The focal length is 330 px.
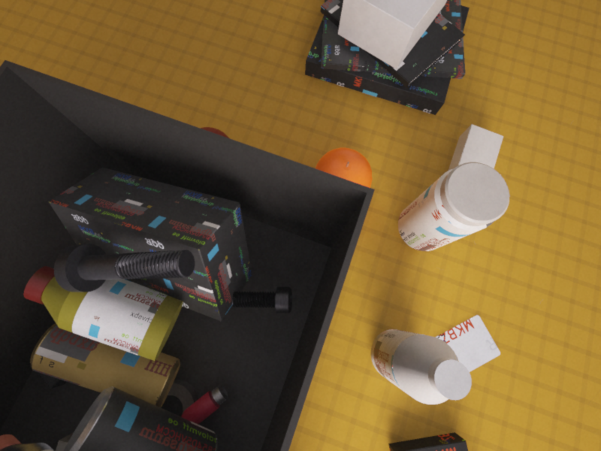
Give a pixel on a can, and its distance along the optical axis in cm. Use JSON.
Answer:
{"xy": [103, 365], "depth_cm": 33.1}

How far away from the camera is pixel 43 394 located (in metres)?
0.396

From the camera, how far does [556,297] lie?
44.3cm

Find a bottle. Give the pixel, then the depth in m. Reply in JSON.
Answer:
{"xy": [421, 366], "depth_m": 0.293}

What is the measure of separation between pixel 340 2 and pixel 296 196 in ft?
1.174

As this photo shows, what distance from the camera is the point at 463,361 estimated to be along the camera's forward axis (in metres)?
0.419

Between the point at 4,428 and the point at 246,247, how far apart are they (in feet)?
1.197

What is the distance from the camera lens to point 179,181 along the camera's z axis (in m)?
0.404

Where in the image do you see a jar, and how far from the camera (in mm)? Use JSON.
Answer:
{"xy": [454, 207], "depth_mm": 316}

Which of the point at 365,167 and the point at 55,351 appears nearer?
the point at 55,351

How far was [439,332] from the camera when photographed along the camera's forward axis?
42.8 centimetres

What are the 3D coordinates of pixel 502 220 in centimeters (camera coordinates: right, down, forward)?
(28.3, -0.7, 46.7)

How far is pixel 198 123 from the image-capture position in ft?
1.613

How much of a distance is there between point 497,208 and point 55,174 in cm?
43.5

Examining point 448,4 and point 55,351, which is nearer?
point 55,351

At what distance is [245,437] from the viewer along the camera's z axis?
39.0cm

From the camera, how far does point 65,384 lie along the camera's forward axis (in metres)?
0.399

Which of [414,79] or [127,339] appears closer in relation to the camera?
[127,339]

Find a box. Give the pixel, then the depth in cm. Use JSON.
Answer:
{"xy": [163, 225], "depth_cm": 27.2}

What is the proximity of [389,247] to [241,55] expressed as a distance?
37.2 centimetres

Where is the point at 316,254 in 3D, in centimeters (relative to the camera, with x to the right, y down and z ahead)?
(2.2, 3.9, 44.5)
